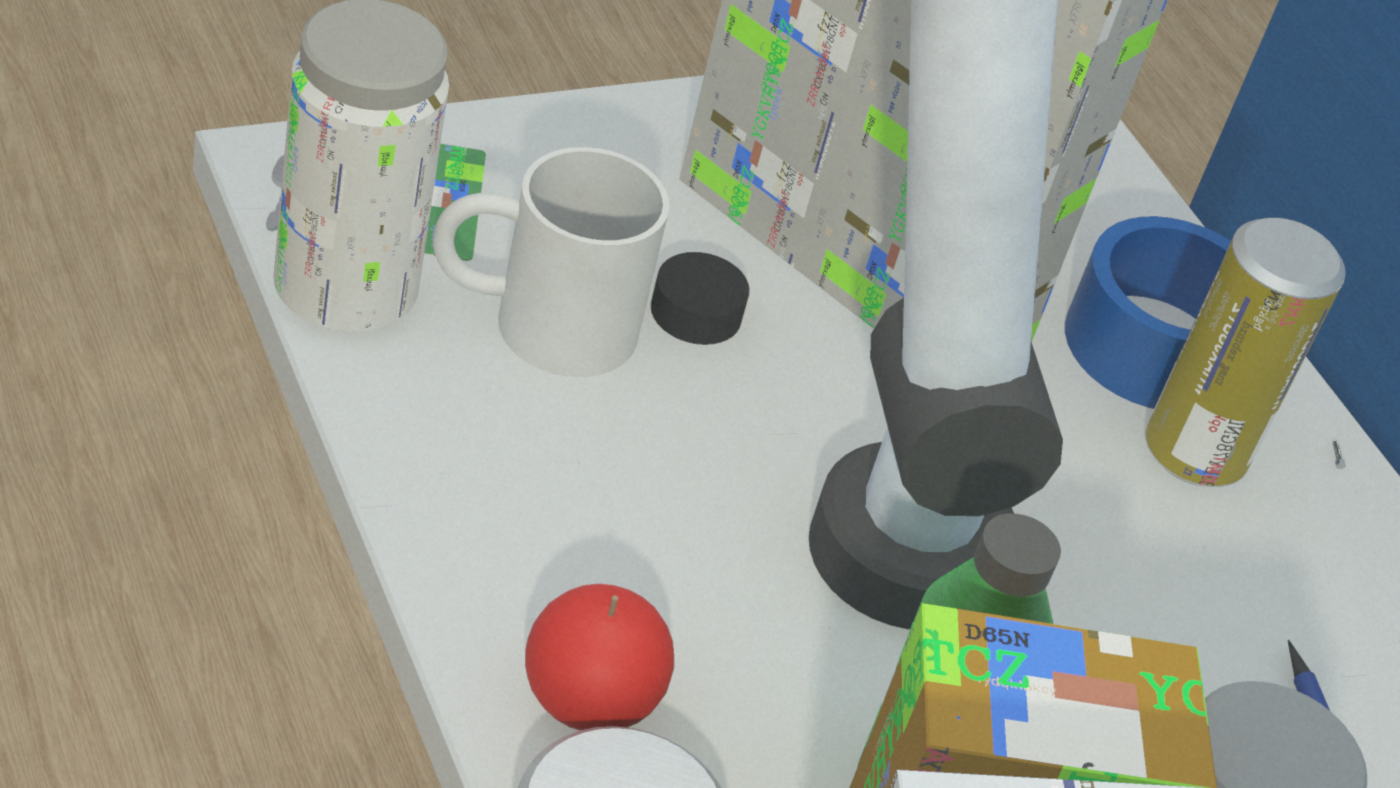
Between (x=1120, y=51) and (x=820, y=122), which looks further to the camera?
(x=820, y=122)

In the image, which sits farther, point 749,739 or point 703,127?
point 703,127

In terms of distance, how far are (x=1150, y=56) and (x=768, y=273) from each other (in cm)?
140.4

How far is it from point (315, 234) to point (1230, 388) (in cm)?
42.7

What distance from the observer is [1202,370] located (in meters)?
1.12

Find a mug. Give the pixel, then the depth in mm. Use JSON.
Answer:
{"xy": [561, 273], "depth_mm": 1094}

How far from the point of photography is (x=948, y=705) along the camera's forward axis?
831mm

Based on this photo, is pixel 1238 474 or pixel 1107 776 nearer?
pixel 1107 776

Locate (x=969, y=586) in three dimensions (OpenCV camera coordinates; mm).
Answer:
(102, 73, 908)

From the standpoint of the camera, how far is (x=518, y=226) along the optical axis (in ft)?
3.63

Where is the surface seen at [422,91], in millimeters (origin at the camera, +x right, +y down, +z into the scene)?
(-120, -131, 1039)

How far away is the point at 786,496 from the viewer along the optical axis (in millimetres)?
1108

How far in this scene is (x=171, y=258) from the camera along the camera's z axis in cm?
202.5

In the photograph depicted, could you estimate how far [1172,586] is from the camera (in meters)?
1.11

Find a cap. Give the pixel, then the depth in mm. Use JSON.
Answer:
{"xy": [699, 298], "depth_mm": 1164}

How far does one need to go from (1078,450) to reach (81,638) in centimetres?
85.6

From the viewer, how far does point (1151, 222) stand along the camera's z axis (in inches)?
48.34

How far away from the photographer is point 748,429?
113.5 cm

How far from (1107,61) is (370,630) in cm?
90.7
